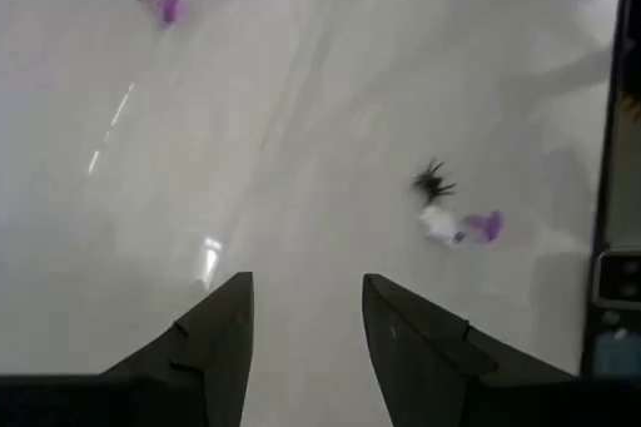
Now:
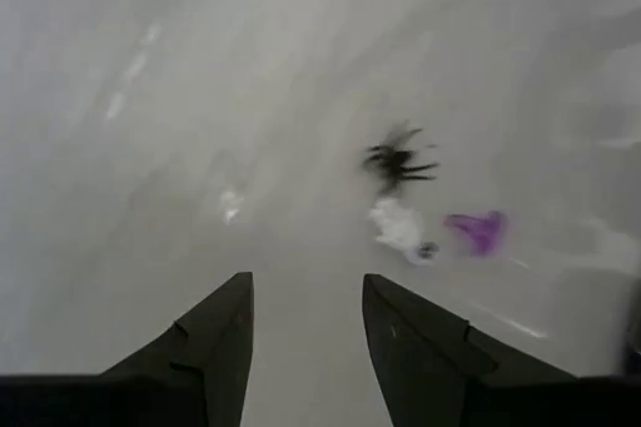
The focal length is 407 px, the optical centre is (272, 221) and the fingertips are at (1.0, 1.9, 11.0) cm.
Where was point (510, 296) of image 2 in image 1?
[509, 272]
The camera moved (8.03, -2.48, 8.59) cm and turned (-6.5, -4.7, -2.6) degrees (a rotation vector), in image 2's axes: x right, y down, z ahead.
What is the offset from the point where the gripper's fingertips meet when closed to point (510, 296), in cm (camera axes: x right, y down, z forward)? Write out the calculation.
Match in image 1: (509, 272)
Lens distortion: small
Corrected for the turn = (509, 272) rotated by (6.5, 4.7, 2.6) degrees = (552, 239)
Shift in y = 239 - 296 = -57 px
Pixels from centre = 239 - 221 = 18 px
Depth = (focal length * move down - pixels from centre * move ahead) / shift = (407 * (-2.48) - 18 * 8.59) / (-57) = (-1009.36 - 154.62) / (-57) = -1163.98 / (-57) = 20.4 cm
Right of the camera = (x - centre x) * depth / focal length = (510 - 272) * 20.4 / 407 = 11.9 cm
Down from the camera = (y - centre y) * depth / focal length = (296 - 221) * 20.4 / 407 = 3.8 cm
Offset = (right, down, depth) - fingertips = (11.9, 3.8, 20.4) - (1.0, 1.9, 11.0) = (10.9, 1.9, 9.4) cm
Is that point where the fingertips would close? no
